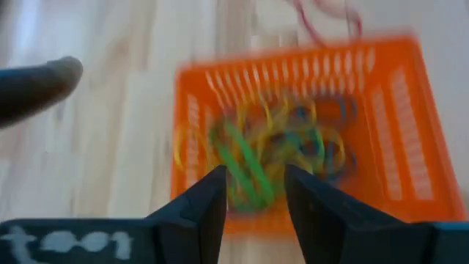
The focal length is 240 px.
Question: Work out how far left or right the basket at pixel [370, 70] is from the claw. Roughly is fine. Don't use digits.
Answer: Right by eight centimetres.

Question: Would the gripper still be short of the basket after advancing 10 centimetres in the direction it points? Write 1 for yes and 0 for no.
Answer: 0

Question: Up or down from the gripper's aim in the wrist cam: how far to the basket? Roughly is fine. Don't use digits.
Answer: Up by four centimetres.

